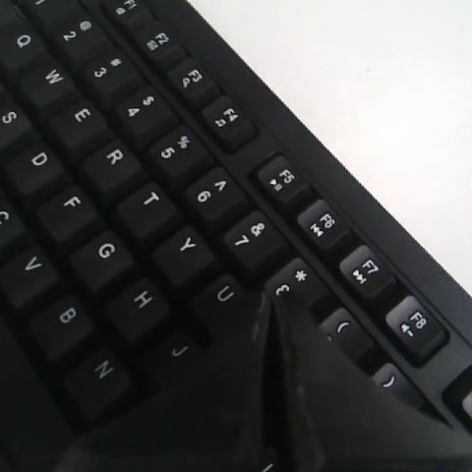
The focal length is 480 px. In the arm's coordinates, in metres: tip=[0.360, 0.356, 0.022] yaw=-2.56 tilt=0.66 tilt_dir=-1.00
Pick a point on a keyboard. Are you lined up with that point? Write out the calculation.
Keyboard: pixel (138, 187)
Where the gripper would land if it went straight down: (269, 354)
Error right in the image ≈ -0.041 m
Error up in the image ≈ 0.050 m
Image right, in the arm's axes = (cos(yaw), sin(yaw)) = (cos(-2.56), sin(-2.56)) = (-0.836, -0.549)
Image up, in the arm's axes = (-sin(yaw), cos(yaw)) = (0.549, -0.836)
Move = error right × image right + error up × image up = -0.041 × (-0.836, -0.549) + 0.050 × (0.549, -0.836) = (0.062, -0.019) m
New position = tip + move = (0.360, 0.356) + (0.062, -0.019) = (0.422, 0.337) m
Length of the move = √(0.062² + (-0.019)²) = 0.065 m
Lined up (within 0.02 m)? 0.065 ≥ 0.02, so no
